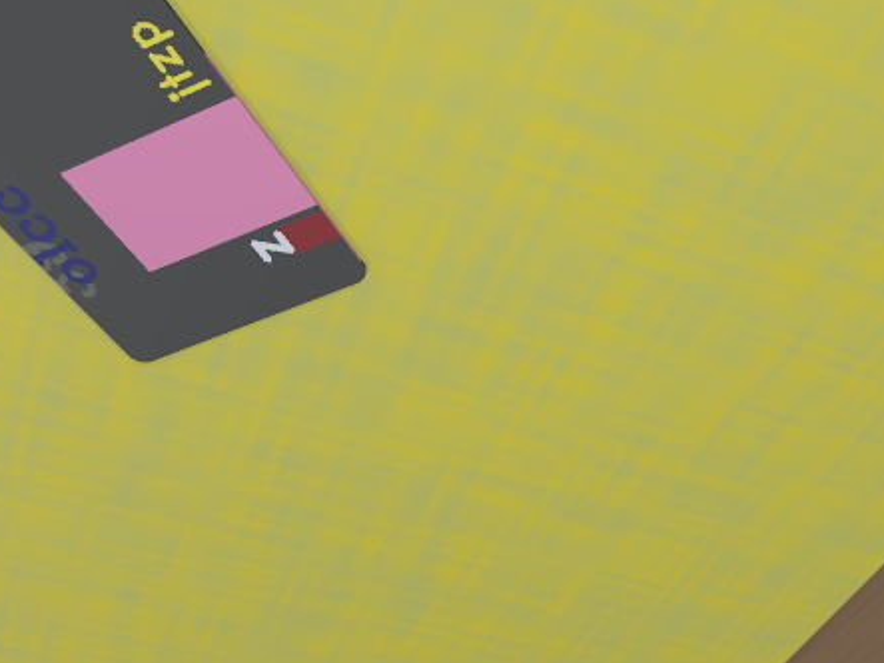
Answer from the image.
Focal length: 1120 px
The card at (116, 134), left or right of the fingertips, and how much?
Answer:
left by 6.5 cm
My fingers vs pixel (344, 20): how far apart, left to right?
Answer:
left by 2.4 cm
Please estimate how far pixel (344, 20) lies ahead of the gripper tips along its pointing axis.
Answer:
9.2 cm
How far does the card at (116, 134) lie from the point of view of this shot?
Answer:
19.1 cm
